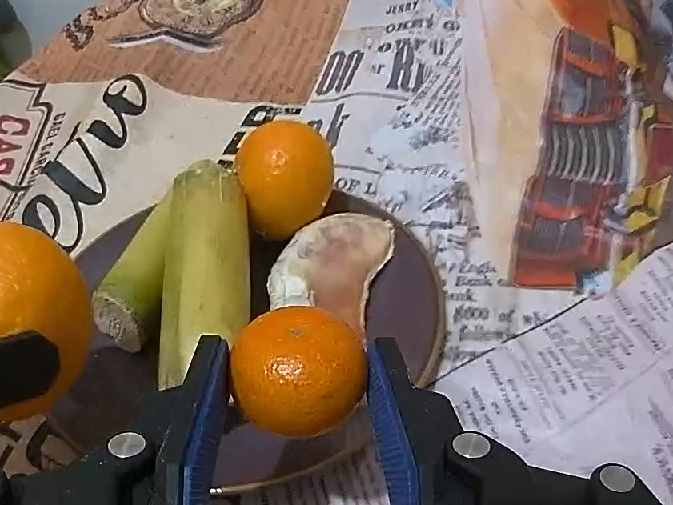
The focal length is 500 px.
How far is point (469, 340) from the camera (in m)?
0.199
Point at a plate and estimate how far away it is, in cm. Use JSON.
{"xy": [407, 303], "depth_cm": 21.5}
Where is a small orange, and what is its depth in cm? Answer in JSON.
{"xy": [300, 372], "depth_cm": 10.4}
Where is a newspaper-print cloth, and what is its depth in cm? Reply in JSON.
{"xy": [634, 310], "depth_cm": 18.6}
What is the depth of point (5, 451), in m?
0.194
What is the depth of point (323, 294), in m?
0.214
